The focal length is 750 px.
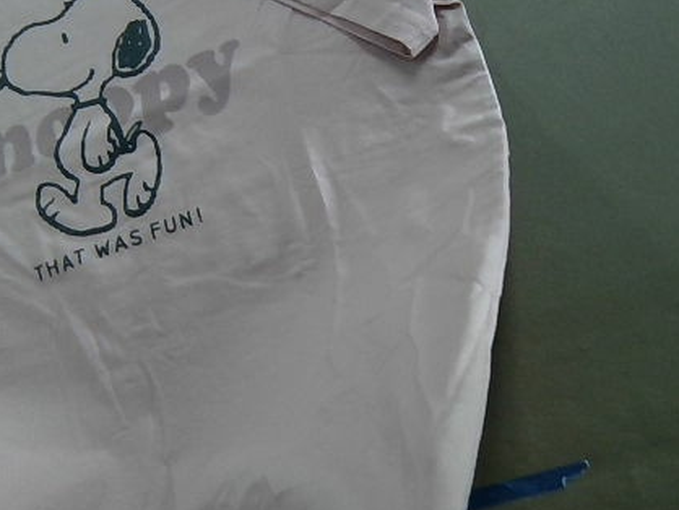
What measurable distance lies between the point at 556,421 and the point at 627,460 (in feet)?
0.127

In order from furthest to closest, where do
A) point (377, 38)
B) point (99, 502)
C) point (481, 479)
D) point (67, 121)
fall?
point (67, 121), point (377, 38), point (99, 502), point (481, 479)

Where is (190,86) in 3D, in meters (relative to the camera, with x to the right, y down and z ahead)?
(-0.094, -0.106, 0.477)

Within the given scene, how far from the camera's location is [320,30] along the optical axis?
1.526 ft

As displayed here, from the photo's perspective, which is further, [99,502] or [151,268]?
[151,268]

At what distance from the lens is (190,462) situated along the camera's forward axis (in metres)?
0.415

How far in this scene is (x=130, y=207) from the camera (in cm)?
46.8

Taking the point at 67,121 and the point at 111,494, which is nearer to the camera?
the point at 111,494

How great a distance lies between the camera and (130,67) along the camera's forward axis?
1.609 ft

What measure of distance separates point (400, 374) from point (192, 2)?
283mm

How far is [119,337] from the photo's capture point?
0.450m

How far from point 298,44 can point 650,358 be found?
0.276m

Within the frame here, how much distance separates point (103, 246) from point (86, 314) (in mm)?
42

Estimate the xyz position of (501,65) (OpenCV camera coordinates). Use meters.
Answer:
(0.095, -0.111, 0.432)

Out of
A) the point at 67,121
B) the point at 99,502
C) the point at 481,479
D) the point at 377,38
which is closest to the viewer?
the point at 481,479

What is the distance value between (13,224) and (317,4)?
236 mm

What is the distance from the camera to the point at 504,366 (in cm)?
39.5

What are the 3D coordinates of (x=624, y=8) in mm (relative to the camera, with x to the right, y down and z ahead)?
(166, -143, 422)

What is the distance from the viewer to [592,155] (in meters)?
0.409

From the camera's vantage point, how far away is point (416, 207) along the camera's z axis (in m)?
0.424

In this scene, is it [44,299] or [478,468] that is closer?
[478,468]

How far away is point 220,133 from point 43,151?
11.9 centimetres

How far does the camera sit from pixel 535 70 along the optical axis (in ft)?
1.401
